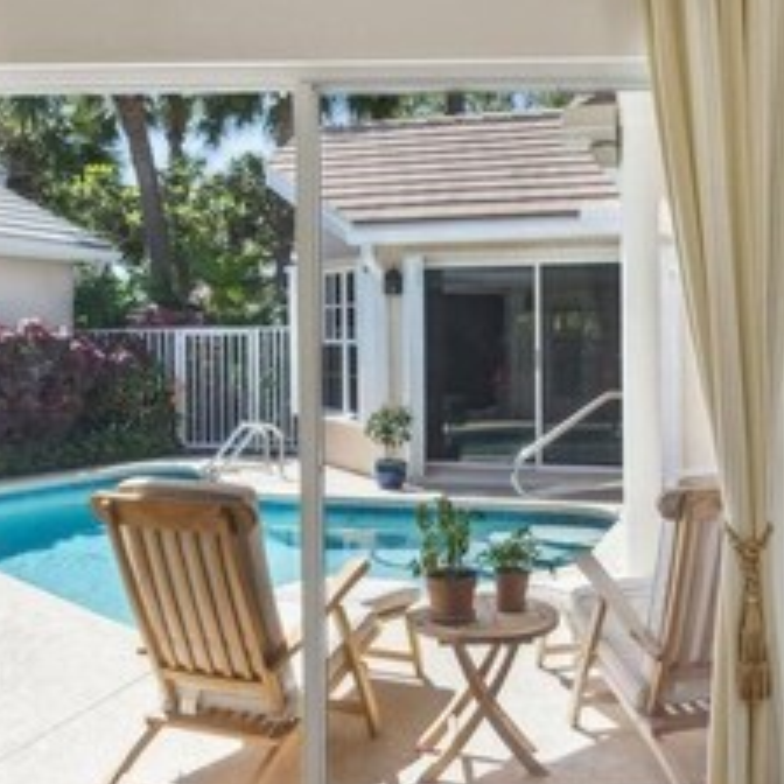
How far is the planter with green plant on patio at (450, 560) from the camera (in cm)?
379.9
